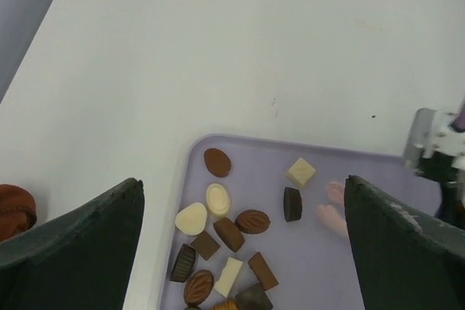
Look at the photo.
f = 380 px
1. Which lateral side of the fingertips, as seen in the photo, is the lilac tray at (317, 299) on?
Right
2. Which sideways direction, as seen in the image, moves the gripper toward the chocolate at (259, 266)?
Right
